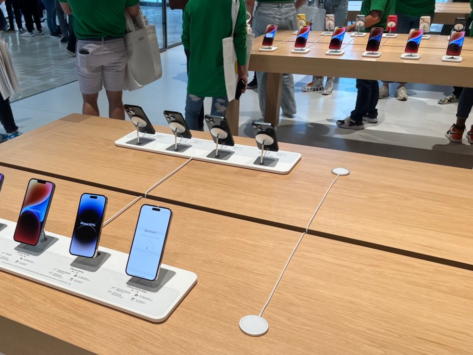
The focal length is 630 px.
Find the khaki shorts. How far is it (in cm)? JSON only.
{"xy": [101, 65], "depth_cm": 415.7}
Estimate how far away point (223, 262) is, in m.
2.287
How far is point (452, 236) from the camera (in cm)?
235.0
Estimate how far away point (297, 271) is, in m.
2.244
